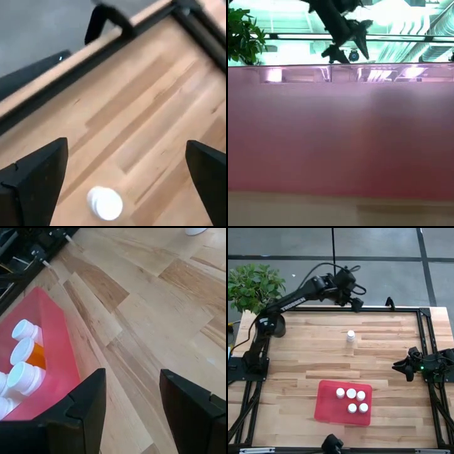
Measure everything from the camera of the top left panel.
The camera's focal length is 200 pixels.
Estimate the distance that separates the spot at pixel (x=55, y=165) and the lone bottle at (x=105, y=203).
=> 203 millimeters
Find the distance between the spot at pixel (x=129, y=98) and the camera.
=> 399 millimeters
which is nearer, the lone bottle at (x=105, y=203) or the spot at pixel (x=68, y=111)
=> The lone bottle at (x=105, y=203)
What depth does the camera see the spot at pixel (x=178, y=79) at?
=> 445 millimeters
Checking: how far is the spot at pixel (x=42, y=50) from my camera right now?
=> 1294 millimeters
